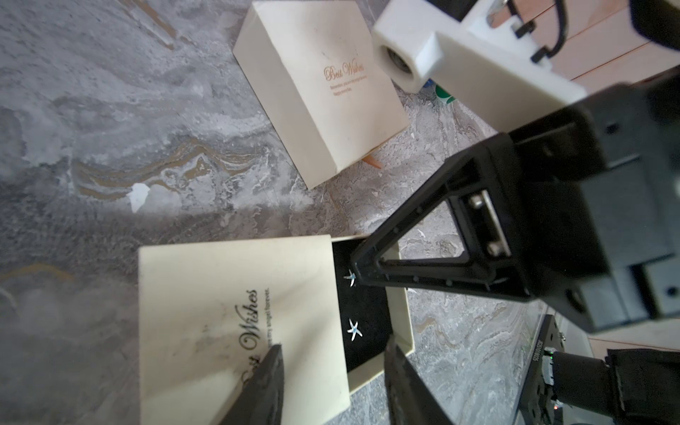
the cream cardboard drawer-style jewelry box at (239, 294) depth (centimetres)	9.2
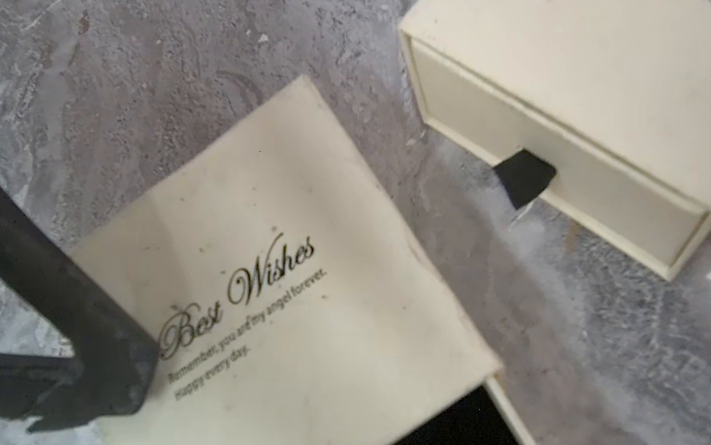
point (135, 167) depth (centimetres)	18.9
